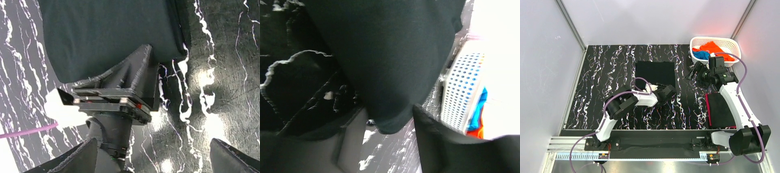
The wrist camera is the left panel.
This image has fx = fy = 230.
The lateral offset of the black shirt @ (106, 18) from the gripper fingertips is 7.2 cm left.
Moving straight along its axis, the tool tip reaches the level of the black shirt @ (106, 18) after 25.5 cm.
